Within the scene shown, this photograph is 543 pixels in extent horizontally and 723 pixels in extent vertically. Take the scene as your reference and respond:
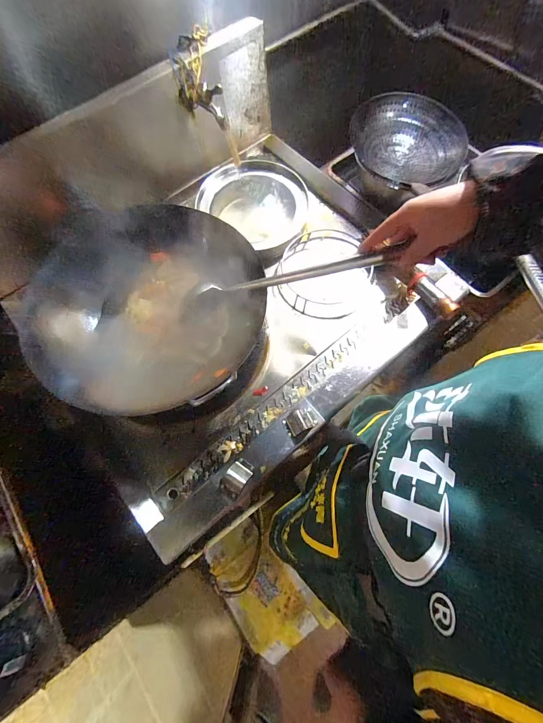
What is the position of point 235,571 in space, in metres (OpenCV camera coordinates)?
(-0.135, 0.782, 1.189)

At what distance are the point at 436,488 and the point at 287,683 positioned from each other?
1441mm

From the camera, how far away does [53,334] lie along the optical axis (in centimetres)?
63.5

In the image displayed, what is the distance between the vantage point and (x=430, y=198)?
0.389 metres

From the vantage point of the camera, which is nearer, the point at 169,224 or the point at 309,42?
the point at 169,224

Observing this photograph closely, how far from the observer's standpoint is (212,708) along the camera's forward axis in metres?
0.796

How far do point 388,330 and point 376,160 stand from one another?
1.690 ft

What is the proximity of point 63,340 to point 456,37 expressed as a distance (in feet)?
4.940

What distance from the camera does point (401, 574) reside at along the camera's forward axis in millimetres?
228

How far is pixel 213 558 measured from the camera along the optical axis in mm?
1181

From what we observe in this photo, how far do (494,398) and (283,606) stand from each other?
51.14 inches

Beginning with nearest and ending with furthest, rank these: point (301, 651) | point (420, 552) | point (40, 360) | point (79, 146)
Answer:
point (420, 552) < point (40, 360) < point (79, 146) < point (301, 651)

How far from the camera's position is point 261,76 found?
0.879 metres

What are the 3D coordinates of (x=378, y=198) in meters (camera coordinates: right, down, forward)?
(0.298, -0.455, 0.892)

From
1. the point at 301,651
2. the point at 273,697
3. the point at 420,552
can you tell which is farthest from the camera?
the point at 301,651

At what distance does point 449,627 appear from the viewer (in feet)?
0.600

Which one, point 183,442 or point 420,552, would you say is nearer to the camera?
point 420,552

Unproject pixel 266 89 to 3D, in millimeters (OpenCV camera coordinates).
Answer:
(-15, -775, 910)

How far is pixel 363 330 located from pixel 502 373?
0.568 m

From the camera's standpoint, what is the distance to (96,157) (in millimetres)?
812

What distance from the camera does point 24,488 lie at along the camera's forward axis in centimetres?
58.1

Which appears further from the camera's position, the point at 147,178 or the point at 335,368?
the point at 147,178

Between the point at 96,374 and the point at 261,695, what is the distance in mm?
1204
